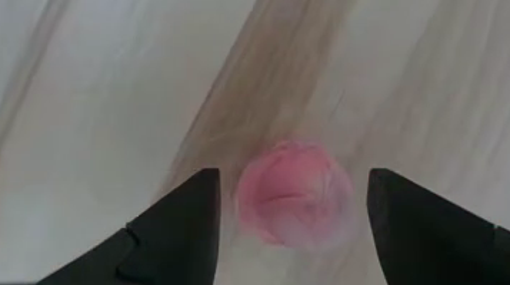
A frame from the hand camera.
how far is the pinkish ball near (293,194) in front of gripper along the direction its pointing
Approx. 0.6 in.
